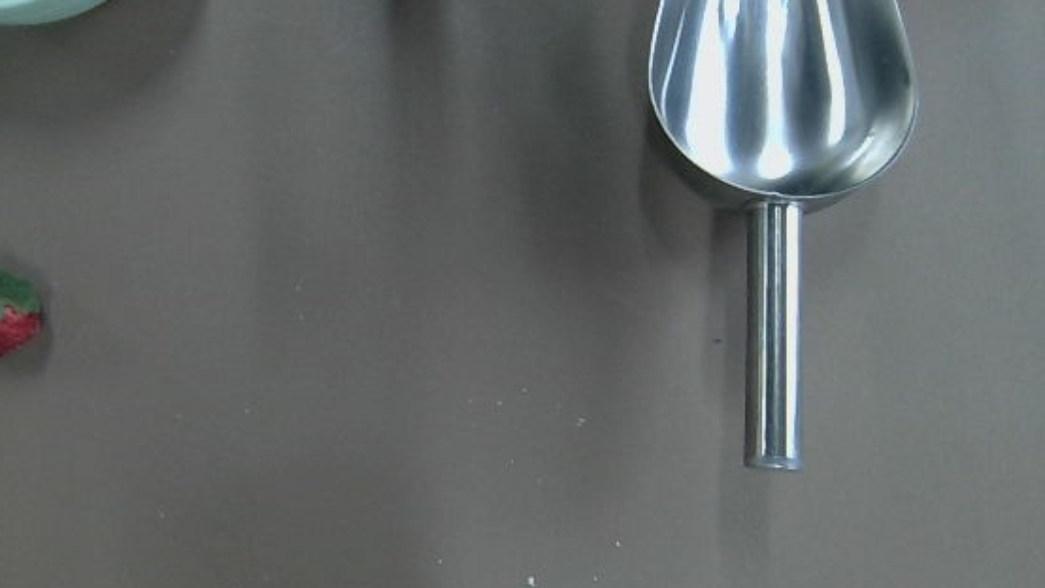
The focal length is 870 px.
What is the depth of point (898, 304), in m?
0.347
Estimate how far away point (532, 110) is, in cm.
36.1
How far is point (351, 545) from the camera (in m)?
0.347
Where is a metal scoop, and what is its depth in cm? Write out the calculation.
Position in the image: (783, 78)
Endpoints: (705, 187), (908, 134)
Size in the image = sqrt((908 - 705)**2 + (187 - 134)**2) = 210 px
Physical size ~ 7.4 cm
Distance from the camera = focal length * physical size / size in the image = 870 * 7.4 / 210 = 30.7 cm
